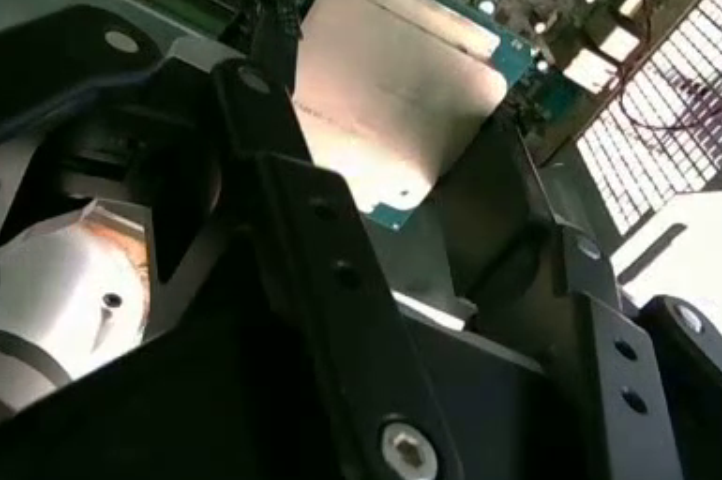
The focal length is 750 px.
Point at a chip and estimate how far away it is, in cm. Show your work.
Pixel: (396, 98)
Edge pixels: (300, 33), (469, 143)
Size in the image = √((469 - 300)² + (143 - 33)²) = 202 px
Real size ≈ 4.2 cm
Distance = focal length × real size / size in the image = 750 × 4.2 / 202 = 15.6 cm
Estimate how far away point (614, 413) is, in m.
0.08
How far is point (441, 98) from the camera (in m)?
0.15
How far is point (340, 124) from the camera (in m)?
0.15
